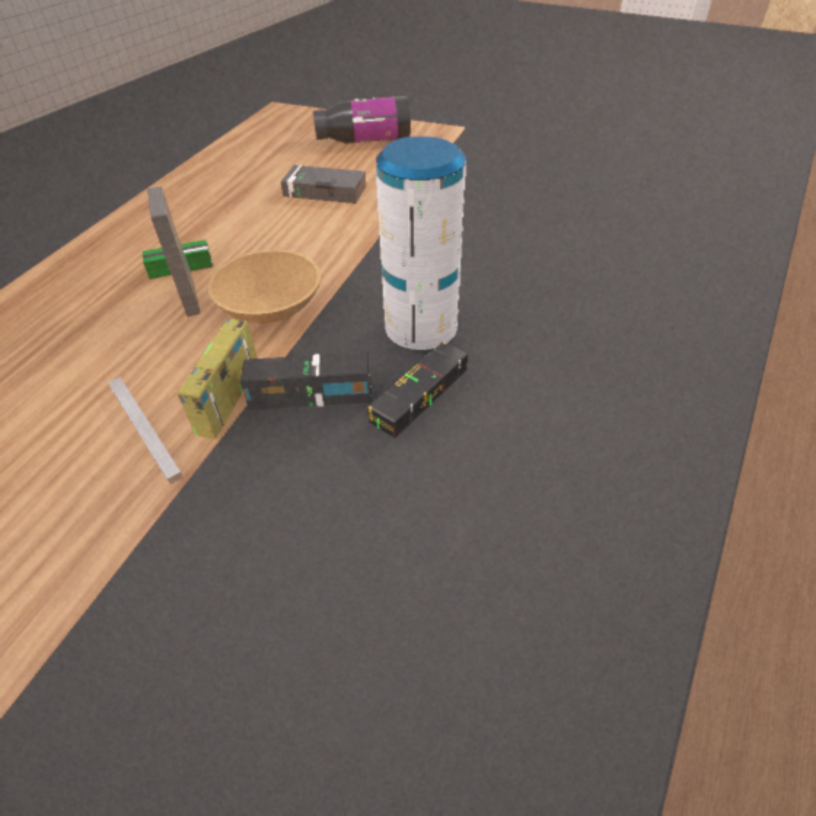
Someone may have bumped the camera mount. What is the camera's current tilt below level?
47 degrees
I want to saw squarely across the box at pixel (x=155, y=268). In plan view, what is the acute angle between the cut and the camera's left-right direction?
72 degrees
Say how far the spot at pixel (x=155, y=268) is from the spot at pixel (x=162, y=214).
10 cm
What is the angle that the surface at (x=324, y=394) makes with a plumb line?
0 degrees
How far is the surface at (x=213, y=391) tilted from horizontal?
89 degrees
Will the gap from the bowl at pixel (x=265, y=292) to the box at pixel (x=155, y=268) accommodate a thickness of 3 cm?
yes
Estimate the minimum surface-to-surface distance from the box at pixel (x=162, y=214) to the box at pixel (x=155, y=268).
2 cm
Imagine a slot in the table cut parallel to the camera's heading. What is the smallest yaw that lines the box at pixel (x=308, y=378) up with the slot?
87 degrees
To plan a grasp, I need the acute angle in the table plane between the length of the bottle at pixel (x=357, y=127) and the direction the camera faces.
82 degrees
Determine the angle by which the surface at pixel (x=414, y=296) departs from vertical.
0 degrees
